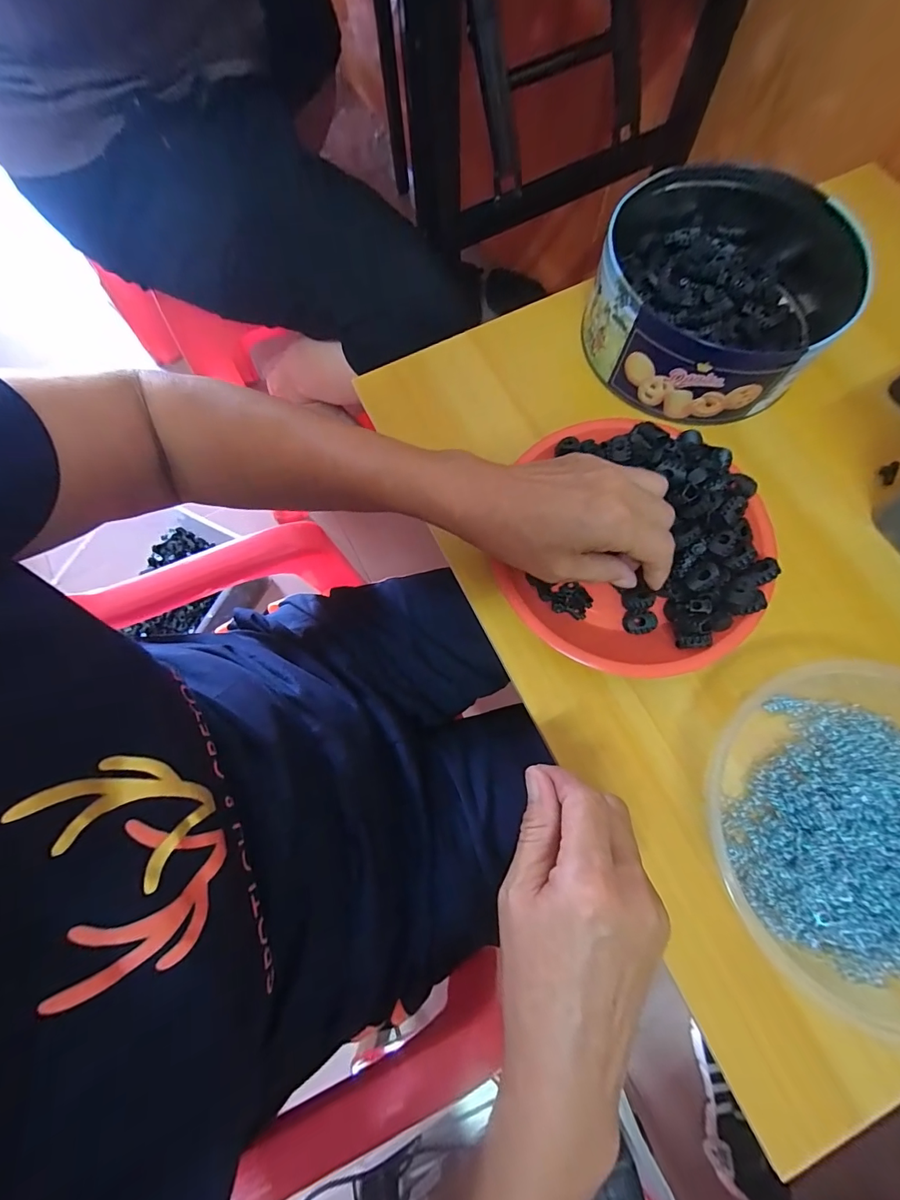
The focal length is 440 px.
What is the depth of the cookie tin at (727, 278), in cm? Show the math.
Opposite edges: (590, 291), (872, 291)
Real size ≈ 23.5 cm
Apparent size = 872 - 590 = 282 px
Depth = focal length · real size / apparent size = 440 · 23.5 / 282 = 36.7 cm
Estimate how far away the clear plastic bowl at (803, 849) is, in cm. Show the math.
Opposite edges: (860, 660), (860, 1027)
Real size ≈ 21.7 cm
Apparent size = 1027 - 660 = 367 px
Depth = focal length · real size / apparent size = 440 · 21.7 / 367 = 26.0 cm
